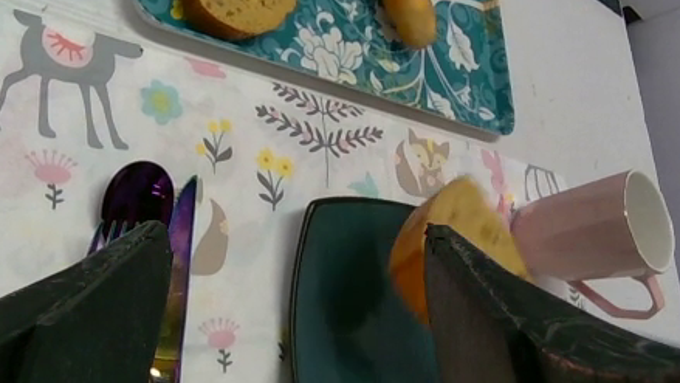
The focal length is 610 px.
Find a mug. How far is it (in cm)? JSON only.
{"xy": [601, 228], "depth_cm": 47.0}
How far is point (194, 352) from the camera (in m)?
0.332
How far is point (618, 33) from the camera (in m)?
0.844
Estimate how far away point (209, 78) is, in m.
0.385
